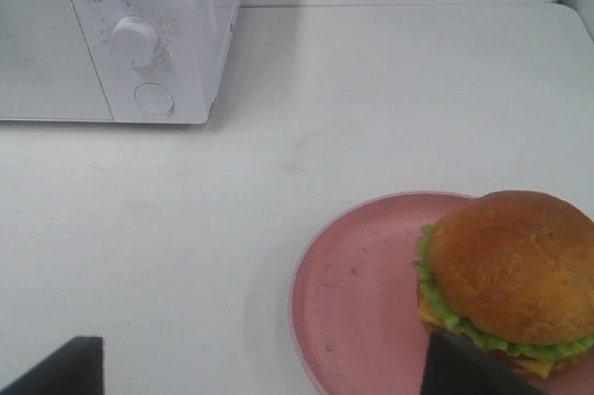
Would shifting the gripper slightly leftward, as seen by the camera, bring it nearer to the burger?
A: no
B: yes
A
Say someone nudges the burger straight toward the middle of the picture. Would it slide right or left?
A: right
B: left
B
